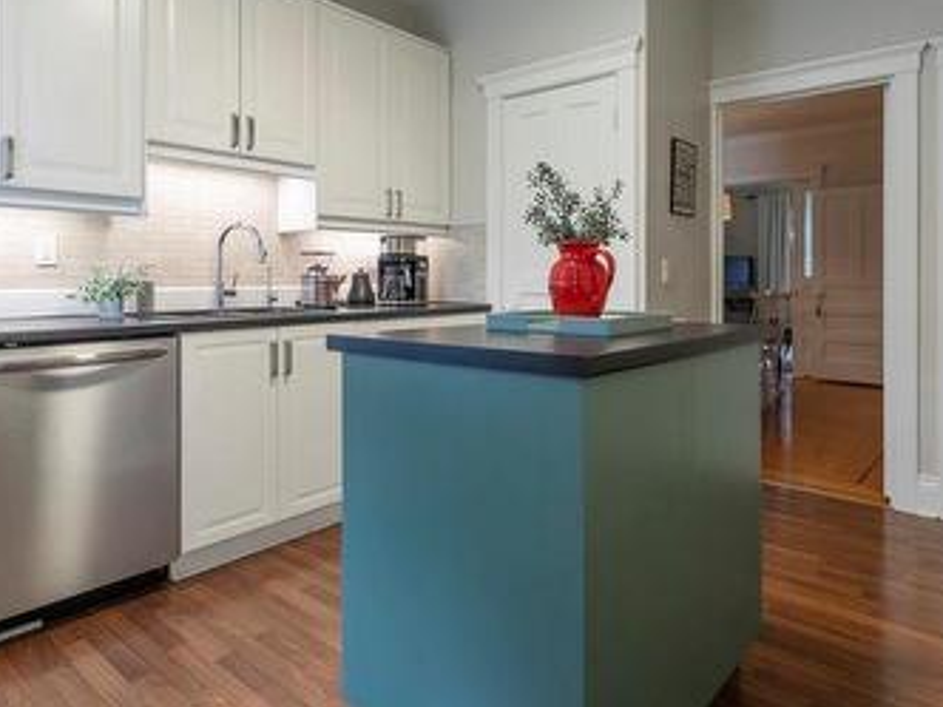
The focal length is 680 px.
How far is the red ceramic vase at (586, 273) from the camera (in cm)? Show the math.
Edges: (582, 241), (582, 316)
True span ~ 18.4 cm
Span in the image = 316 - 241 = 75 px
Depth = focal length * true span / span in the image = 680 * 18.4 / 75 = 166.8 cm
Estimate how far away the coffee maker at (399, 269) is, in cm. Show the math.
Edges: (402, 234), (402, 303)
True span ~ 37.7 cm
Span in the image = 303 - 234 = 69 px
Depth = focal length * true span / span in the image = 680 * 37.7 / 69 = 371.5 cm
